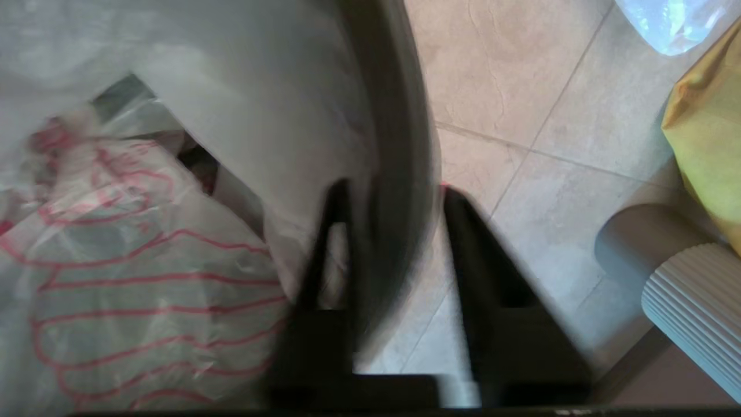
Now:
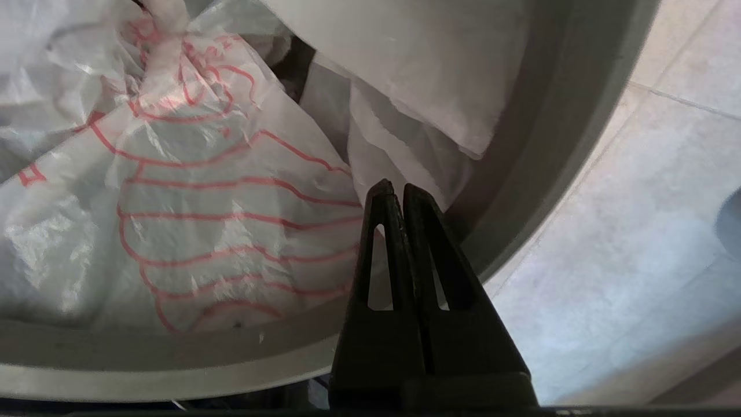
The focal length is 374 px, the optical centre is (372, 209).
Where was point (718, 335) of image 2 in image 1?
[612, 344]
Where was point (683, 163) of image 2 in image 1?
[563, 205]
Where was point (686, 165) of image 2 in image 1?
[565, 207]
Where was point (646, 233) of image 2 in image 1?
[544, 264]
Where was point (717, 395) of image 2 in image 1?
[617, 397]
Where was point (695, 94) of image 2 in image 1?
[562, 151]
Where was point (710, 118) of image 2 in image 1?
[576, 169]
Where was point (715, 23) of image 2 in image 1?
[566, 99]
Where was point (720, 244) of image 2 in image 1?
[600, 267]
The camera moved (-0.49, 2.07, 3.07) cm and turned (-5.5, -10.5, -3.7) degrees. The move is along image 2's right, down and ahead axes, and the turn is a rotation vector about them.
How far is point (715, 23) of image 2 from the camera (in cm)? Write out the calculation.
In image 1: (566, 99)
Lens distortion: small
Without the rotation = (566, 99) rotated by (5.5, 10.5, 3.7) degrees = (682, 59)
Disparity in y = 59 - 23 = 36 px
Pixels from centre = 59 - 209 = -150 px
Depth = (focal length · move down - pixels from centre · move ahead) / disparity = (374 · 2.07 - (-150) · 3.07) / 36 = (774.18 - (-460.5)) / 36 = 1234.68 / 36 = 34.3 cm
